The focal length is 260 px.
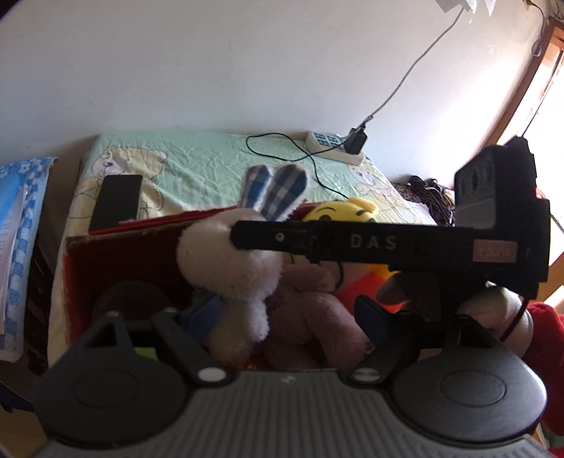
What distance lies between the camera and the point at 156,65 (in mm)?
415

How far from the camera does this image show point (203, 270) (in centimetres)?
16.4

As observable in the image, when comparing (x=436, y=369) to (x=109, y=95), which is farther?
(x=109, y=95)

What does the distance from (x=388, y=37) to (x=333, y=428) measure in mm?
829

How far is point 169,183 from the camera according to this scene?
42.0 cm

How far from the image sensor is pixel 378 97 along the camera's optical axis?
2.341ft

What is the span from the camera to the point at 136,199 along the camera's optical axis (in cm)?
35.2

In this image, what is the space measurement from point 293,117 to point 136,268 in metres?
0.598

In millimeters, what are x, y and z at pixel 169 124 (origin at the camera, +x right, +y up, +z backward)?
(-286, 259, -535)

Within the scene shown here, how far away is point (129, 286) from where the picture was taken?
211 millimetres

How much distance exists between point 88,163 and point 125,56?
236 millimetres

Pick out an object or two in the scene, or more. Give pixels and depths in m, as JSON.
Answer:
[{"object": "black phone", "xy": [118, 201], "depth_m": 0.334}, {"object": "pink plush toy", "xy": [310, 317], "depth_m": 0.200}]

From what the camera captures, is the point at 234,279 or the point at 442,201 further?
the point at 442,201

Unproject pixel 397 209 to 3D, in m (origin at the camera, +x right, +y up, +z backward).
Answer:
(0.279, 0.063, -0.643)

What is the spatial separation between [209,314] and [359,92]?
2.499ft

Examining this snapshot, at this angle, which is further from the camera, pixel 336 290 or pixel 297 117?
pixel 297 117

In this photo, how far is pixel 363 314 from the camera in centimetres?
12.6

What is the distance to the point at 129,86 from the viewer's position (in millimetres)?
419
